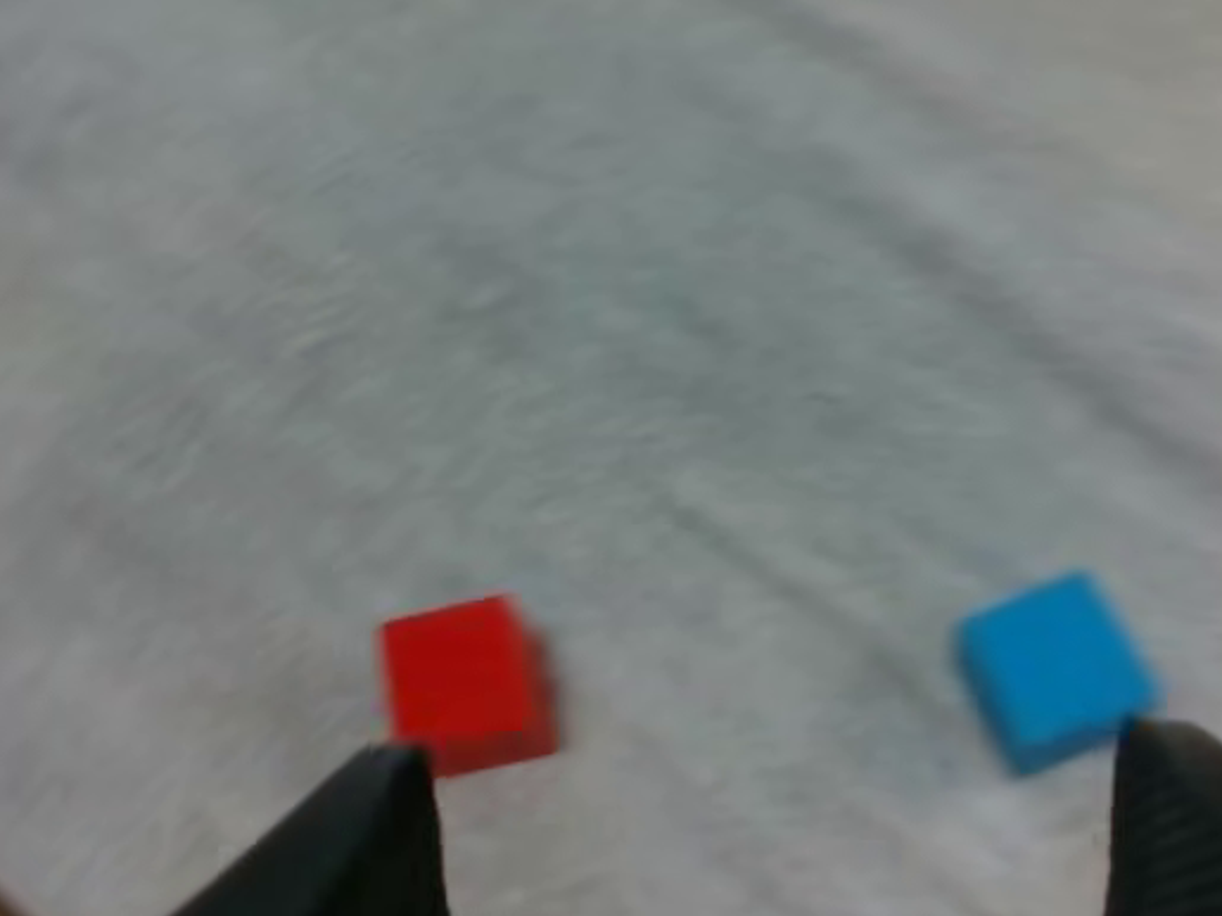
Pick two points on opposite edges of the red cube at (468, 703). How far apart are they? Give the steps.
Actual size ~ 4.6 cm
Edge pixels: (448, 609), (483, 766)
Size in the image = sqrt((483 - 448)**2 + (766 - 609)**2) = 161 px
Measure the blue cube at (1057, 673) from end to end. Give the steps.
Actual size ~ 4.4 cm
Edge pixels: (1018, 596), (1093, 744)
Size in the image = sqrt((1093 - 1018)**2 + (744 - 596)**2) = 166 px
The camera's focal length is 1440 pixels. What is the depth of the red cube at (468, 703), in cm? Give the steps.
Depth = focal length * actual size / size in the image = 1440 * 4.6 / 161 = 41.1 cm
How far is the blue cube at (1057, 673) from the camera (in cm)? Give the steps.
Depth = focal length * actual size / size in the image = 1440 * 4.4 / 166 = 38.2 cm
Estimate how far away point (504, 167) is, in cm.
51.0
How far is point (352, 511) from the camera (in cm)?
46.4
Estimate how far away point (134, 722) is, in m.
0.441
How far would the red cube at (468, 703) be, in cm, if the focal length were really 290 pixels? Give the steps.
Depth = focal length * actual size / size in the image = 290 * 4.6 / 161 = 8.3 cm
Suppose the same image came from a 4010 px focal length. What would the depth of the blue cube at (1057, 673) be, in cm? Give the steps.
Depth = focal length * actual size / size in the image = 4010 * 4.4 / 166 = 106.3 cm
